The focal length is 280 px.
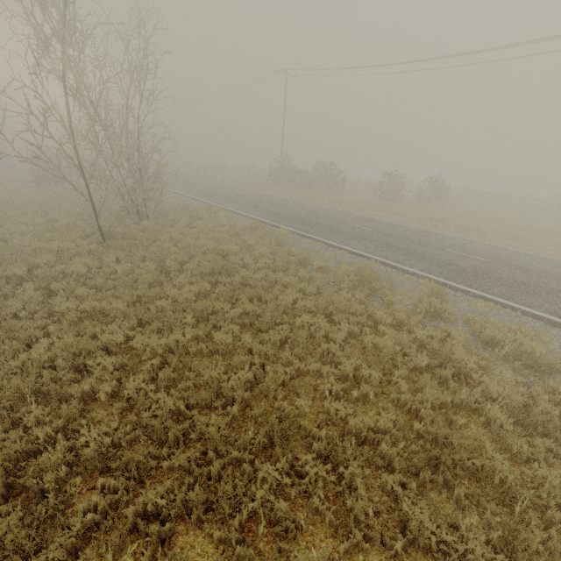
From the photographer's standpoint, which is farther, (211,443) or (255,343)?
(255,343)

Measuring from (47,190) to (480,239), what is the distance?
108ft

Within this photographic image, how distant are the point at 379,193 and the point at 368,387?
26471 millimetres

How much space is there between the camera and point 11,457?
422 centimetres

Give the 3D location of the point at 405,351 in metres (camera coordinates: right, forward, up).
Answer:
(3.17, 7.13, -1.79)

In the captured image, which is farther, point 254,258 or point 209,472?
point 254,258

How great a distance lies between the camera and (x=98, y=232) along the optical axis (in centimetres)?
1291

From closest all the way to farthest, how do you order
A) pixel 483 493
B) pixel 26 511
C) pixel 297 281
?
pixel 26 511 < pixel 483 493 < pixel 297 281

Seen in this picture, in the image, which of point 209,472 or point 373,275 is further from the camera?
point 373,275

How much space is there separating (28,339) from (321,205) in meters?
21.0

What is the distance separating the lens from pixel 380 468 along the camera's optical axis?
15.1ft

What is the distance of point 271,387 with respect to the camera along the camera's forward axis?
5.68m

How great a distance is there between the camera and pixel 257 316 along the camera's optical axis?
8.38 meters

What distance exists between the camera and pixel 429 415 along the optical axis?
5.44 meters

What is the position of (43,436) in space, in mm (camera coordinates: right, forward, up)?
(-3956, 4680, -2610)

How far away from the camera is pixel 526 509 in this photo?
3928 mm

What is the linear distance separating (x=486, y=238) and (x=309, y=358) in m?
16.1

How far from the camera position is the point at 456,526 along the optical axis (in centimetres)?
389

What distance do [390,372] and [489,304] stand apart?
5.09 m

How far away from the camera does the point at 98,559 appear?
357cm

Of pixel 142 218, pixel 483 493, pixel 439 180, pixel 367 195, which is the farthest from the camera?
pixel 367 195

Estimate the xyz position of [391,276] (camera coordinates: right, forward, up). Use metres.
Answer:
(4.48, 11.34, 0.16)
